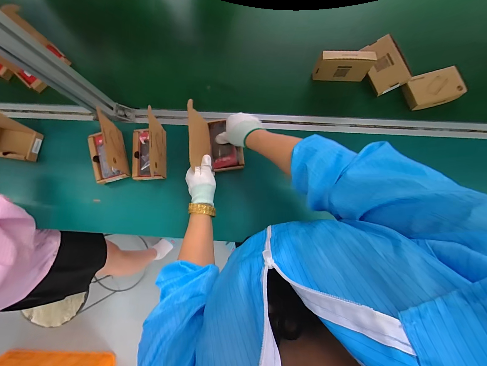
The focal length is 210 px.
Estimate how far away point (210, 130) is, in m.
0.46
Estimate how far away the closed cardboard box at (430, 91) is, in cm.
57.2
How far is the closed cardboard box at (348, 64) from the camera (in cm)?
56.2
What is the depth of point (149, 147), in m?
0.47
